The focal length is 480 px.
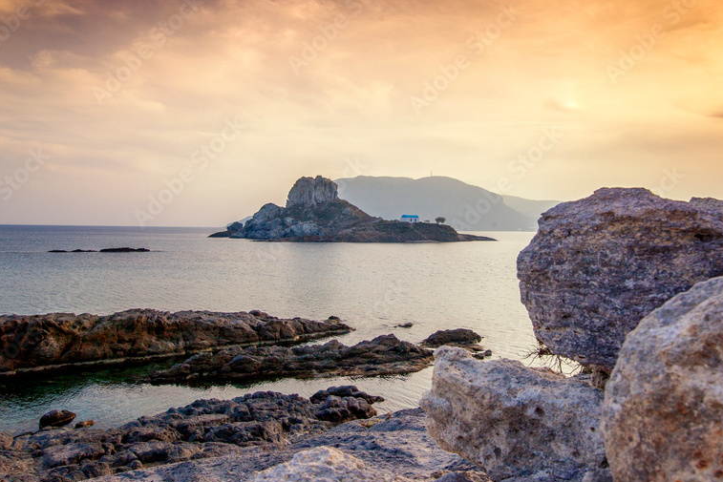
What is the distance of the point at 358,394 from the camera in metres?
19.4

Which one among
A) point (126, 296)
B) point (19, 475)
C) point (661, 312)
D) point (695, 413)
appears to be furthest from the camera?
point (126, 296)

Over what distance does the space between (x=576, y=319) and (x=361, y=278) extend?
57.6 m

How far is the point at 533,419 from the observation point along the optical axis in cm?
613

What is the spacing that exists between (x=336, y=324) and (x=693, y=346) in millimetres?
31584

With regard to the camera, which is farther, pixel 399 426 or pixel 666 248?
pixel 399 426

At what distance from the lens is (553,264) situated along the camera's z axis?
19.6 feet

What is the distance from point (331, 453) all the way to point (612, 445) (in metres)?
3.91

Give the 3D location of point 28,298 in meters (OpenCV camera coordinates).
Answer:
(-27.84, 4.72, 43.05)

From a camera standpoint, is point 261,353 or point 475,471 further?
point 261,353

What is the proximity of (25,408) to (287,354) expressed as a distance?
10.7m

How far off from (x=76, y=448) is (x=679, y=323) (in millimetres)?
15027

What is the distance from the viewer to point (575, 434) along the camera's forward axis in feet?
19.0

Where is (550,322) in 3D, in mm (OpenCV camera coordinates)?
(2448, 1047, 6057)

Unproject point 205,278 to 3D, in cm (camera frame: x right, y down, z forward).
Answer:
(-1880, 447, 6061)

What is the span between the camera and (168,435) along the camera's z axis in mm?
14507

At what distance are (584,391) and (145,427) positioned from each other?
13405 mm

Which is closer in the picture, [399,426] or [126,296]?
[399,426]

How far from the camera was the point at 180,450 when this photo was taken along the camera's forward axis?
13153mm

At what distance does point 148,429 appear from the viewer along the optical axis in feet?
48.2

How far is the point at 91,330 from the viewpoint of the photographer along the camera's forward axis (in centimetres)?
2668

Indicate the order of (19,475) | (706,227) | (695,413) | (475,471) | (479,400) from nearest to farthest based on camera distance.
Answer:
1. (695,413)
2. (706,227)
3. (479,400)
4. (475,471)
5. (19,475)

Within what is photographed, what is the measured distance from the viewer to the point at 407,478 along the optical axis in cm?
832
